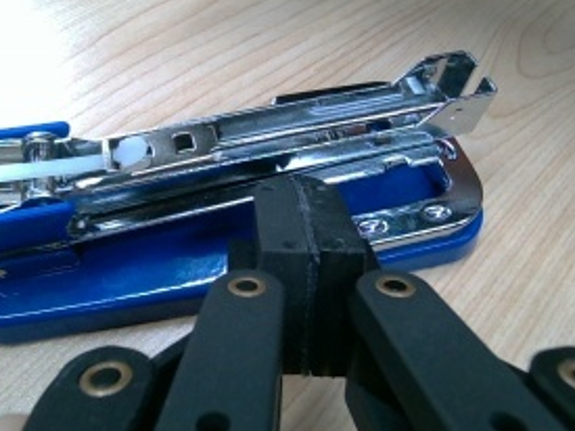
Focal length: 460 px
Prompt: Out of pixel column 467, row 67 and pixel column 306, row 30, which one is the farther away? Answer in a sentence.
Response: That's pixel column 306, row 30.

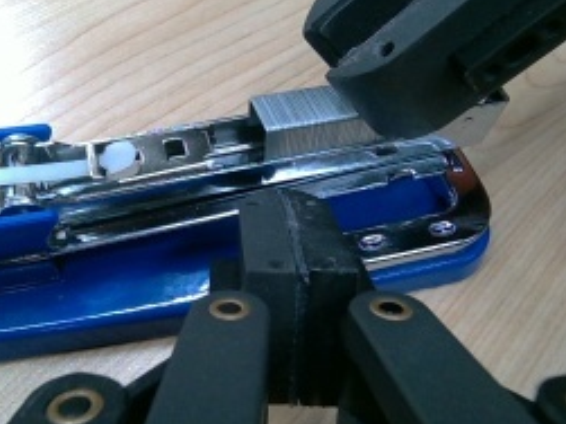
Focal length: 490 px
Prompt: Out of pixel column 179, row 260 and pixel column 533, row 267, which one is the farther away? Answer in a sentence.
Response: That's pixel column 533, row 267.

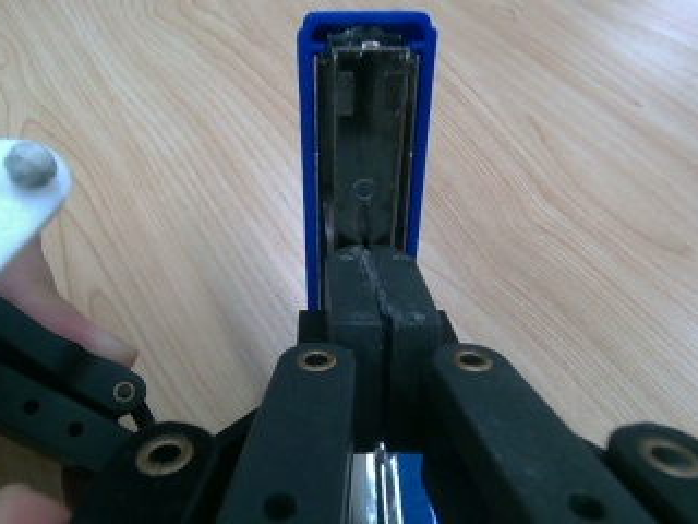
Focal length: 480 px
Prompt: Out of pixel column 129, row 27 and pixel column 302, row 359, which one is the farther away? Answer in a sentence.
Response: That's pixel column 129, row 27.

